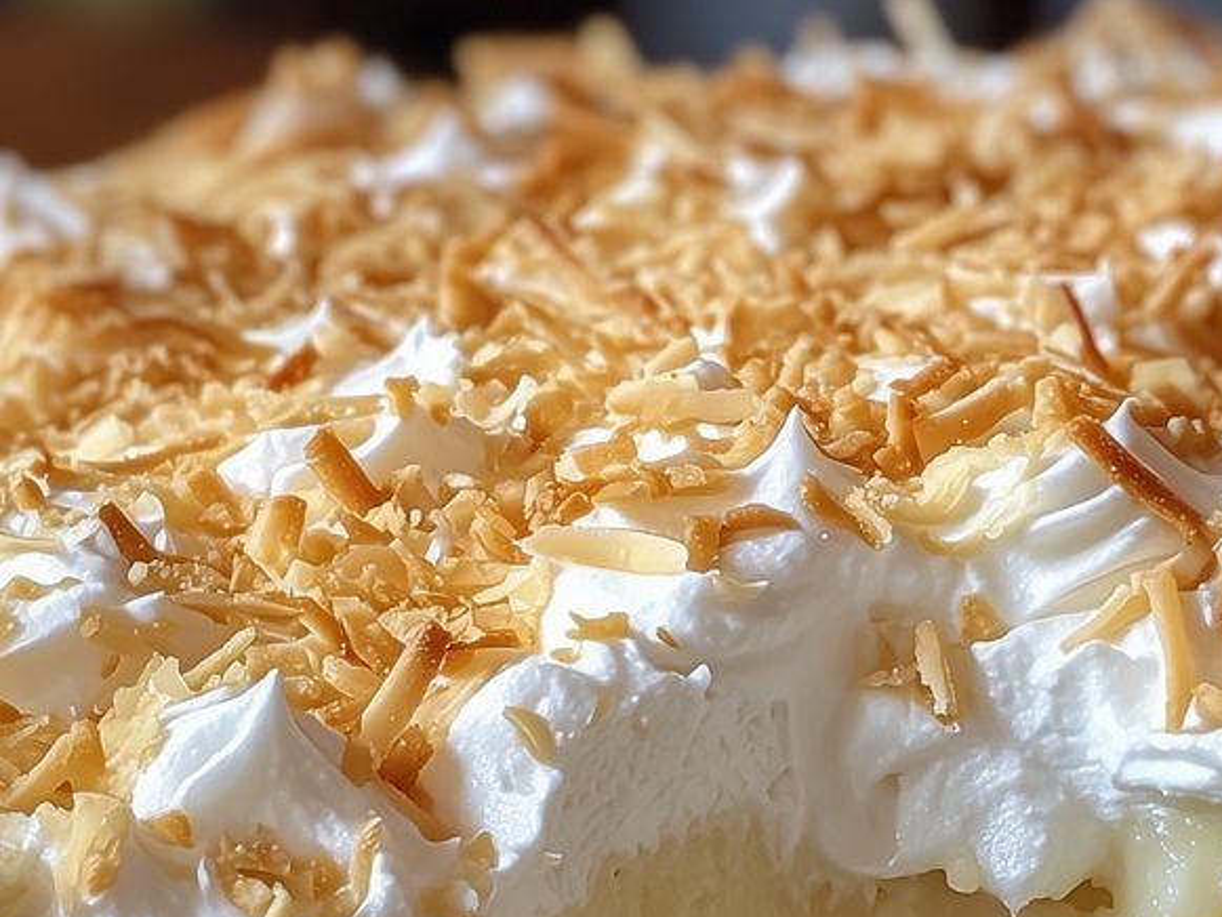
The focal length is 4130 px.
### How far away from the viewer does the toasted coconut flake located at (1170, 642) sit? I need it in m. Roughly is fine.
0.37

